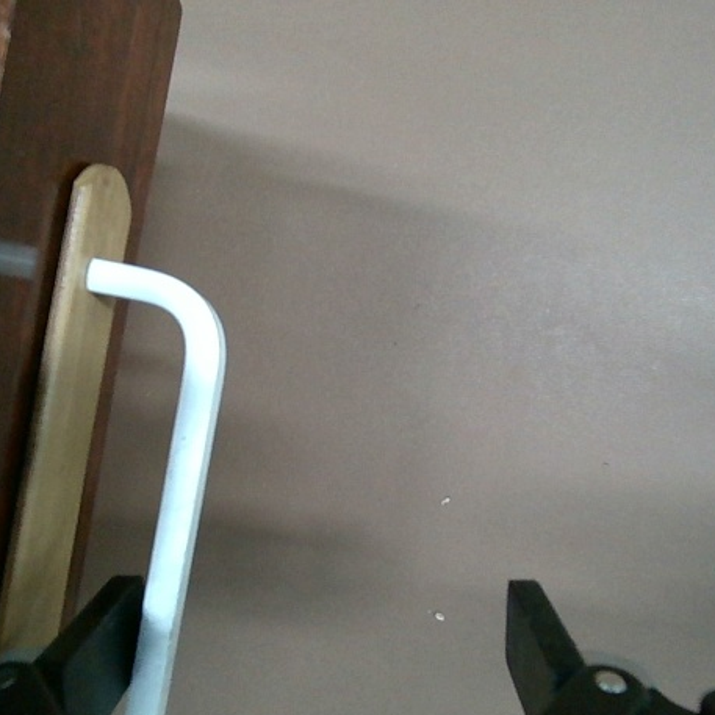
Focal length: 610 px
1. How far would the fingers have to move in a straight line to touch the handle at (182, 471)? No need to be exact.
6 centimeters
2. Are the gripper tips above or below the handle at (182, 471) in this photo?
below
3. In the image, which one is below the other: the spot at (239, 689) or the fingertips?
the spot at (239, 689)
